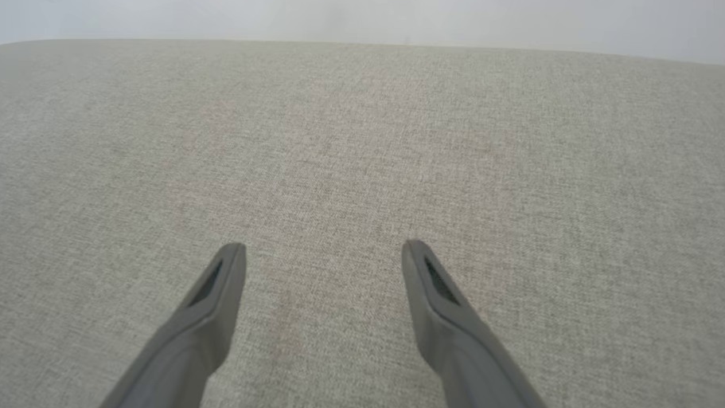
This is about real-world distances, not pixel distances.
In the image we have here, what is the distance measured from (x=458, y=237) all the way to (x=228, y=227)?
0.321 feet

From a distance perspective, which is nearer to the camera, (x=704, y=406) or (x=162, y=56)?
(x=704, y=406)

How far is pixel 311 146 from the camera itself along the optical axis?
20.7 centimetres

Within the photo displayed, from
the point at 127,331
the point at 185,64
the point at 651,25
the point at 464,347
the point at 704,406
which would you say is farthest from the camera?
the point at 651,25

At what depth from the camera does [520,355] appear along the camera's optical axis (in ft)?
0.400

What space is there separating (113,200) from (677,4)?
1.686 feet

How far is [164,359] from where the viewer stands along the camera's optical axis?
6.9 centimetres

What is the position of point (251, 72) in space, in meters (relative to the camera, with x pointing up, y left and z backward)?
(0.095, 0.080, -0.284)

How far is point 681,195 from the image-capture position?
0.554 feet

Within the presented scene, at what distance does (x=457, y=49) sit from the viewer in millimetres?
299

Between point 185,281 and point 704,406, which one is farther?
point 185,281

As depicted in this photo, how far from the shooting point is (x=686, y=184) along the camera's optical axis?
174mm

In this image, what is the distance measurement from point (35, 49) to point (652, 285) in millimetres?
499

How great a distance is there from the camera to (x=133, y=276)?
152mm

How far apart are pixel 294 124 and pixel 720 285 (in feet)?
0.657

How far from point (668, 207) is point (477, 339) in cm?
13.7

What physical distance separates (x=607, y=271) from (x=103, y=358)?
18.5 centimetres

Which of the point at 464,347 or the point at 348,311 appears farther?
the point at 348,311

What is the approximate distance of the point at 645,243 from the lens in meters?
0.151

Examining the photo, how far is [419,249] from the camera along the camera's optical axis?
104mm

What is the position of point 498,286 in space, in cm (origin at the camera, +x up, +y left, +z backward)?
(-3.0, -4.9, -14.0)

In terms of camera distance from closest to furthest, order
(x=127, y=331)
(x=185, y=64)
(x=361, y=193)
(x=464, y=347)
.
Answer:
1. (x=464, y=347)
2. (x=127, y=331)
3. (x=361, y=193)
4. (x=185, y=64)

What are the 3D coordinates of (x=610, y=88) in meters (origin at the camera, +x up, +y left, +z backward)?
(0.067, -0.145, -0.241)
